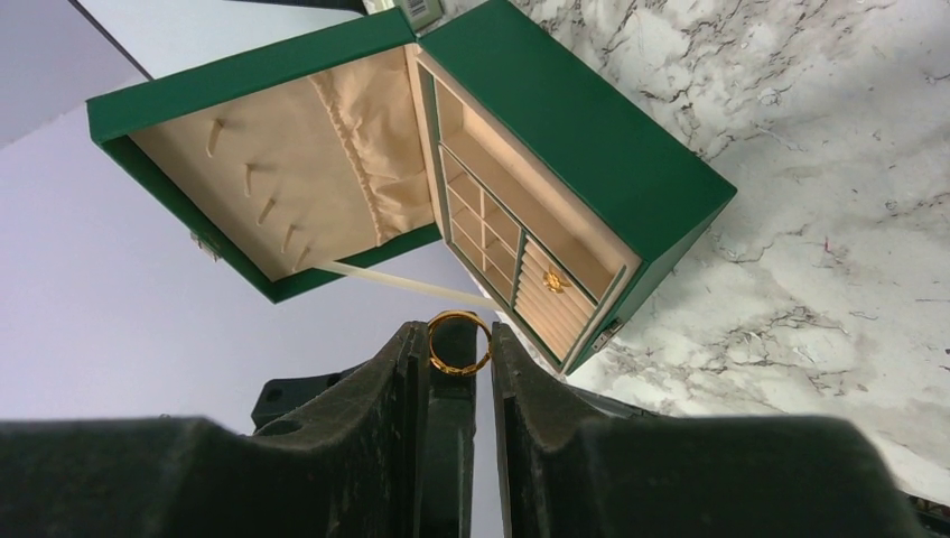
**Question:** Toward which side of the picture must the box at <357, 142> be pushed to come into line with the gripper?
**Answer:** Right.

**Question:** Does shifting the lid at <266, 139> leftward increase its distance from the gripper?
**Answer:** Yes.

